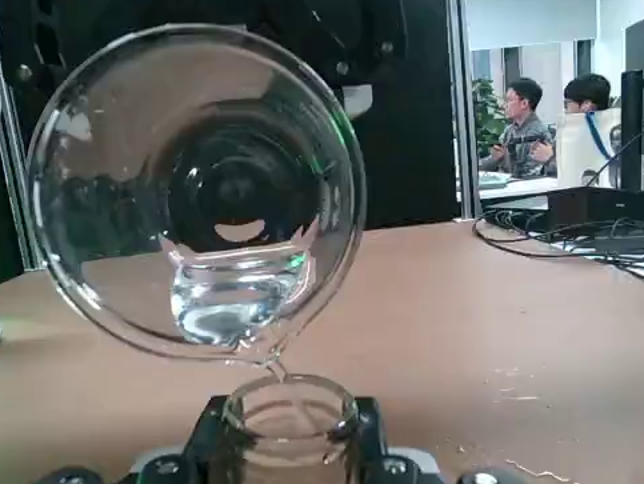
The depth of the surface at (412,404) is 0.44 meters.
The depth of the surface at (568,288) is 0.72 meters.
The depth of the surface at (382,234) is 1.35 meters.
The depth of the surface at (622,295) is 0.67 meters.
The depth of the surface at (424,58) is 1.34 meters.
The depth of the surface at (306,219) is 0.19 meters.
